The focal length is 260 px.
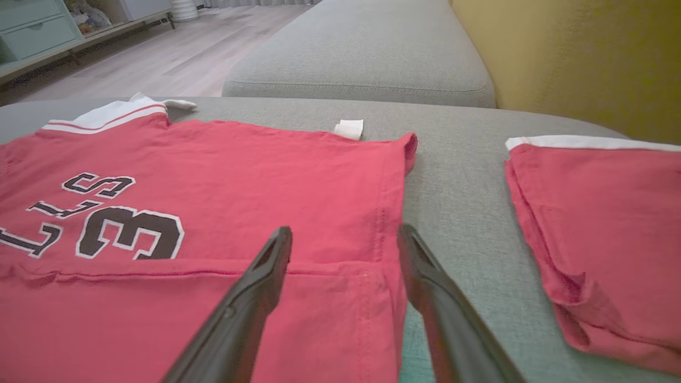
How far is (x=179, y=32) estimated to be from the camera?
7.389ft

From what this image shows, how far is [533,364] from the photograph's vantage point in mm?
124

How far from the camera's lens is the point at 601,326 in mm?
125

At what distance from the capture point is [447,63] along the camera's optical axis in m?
0.484

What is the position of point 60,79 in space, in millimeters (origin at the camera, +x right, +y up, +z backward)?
(-1830, 869, -1598)

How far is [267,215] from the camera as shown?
0.183 meters

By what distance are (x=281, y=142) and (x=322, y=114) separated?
0.285 feet

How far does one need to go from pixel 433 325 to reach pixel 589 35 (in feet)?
1.576

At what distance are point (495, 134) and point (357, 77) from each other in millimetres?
294

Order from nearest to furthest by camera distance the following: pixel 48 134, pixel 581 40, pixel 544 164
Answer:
pixel 544 164, pixel 48 134, pixel 581 40

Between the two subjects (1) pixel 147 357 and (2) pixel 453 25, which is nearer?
(1) pixel 147 357

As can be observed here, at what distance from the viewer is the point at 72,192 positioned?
20.8 centimetres

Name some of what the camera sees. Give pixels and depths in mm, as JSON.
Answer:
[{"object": "small white tag", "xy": [349, 129], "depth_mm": 267}, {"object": "garment", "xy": [239, 170], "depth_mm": 217}]

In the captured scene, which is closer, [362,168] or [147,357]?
[147,357]

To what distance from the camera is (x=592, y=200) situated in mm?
166

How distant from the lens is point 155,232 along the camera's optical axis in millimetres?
172

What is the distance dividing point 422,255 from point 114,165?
0.276 metres

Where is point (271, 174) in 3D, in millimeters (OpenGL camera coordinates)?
(-57, 31, -214)
